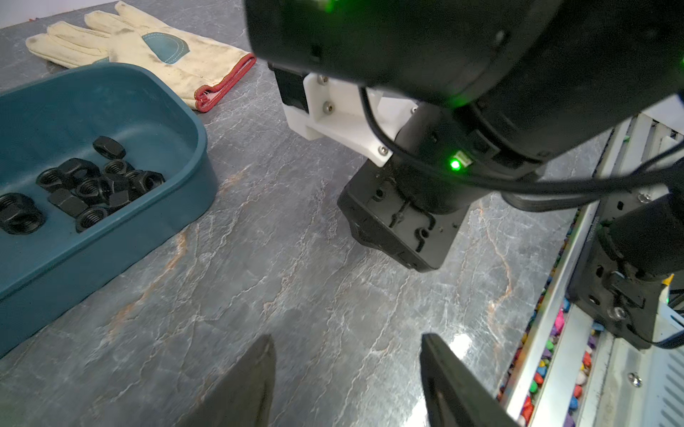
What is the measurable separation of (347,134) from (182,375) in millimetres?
195

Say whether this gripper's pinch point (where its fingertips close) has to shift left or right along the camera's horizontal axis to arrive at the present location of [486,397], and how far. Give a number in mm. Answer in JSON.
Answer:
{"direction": "right", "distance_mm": 38}

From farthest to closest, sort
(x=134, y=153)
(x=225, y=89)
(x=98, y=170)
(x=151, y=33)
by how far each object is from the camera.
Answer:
(x=151, y=33) > (x=225, y=89) > (x=134, y=153) > (x=98, y=170)

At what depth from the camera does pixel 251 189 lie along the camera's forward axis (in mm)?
251

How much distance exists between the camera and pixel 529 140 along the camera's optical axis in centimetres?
7.8

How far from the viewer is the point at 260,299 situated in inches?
7.94

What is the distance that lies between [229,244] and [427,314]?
18.8 centimetres

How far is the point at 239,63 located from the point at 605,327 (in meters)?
0.500

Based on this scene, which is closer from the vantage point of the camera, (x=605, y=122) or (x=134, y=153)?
(x=605, y=122)

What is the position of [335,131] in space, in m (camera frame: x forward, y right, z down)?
(0.133, -0.005, -0.041)

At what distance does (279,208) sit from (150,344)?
0.140m

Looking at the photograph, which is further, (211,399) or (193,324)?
(193,324)

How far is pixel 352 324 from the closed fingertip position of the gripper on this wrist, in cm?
11.3

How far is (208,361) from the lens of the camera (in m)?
0.177

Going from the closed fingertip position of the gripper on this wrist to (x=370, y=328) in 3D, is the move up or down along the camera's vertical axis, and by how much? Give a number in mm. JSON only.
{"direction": "down", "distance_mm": 42}

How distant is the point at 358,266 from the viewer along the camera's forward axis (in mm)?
225

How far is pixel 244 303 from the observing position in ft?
0.652

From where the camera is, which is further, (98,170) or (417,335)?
(98,170)

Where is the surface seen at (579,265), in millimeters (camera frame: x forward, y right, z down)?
(250, 245, 54)

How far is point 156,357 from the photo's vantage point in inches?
6.88

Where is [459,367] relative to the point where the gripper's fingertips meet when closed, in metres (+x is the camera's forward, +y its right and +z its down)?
(-0.021, 0.036, -0.005)

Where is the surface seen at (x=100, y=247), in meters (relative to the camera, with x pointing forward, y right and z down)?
(0.158, -0.161, 0.023)

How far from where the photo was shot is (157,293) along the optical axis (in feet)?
0.639

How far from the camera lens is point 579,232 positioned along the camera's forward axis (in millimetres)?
271

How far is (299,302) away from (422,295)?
0.111 m

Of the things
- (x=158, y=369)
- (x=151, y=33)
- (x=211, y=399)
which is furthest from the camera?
(x=151, y=33)

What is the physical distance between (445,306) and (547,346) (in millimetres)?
97
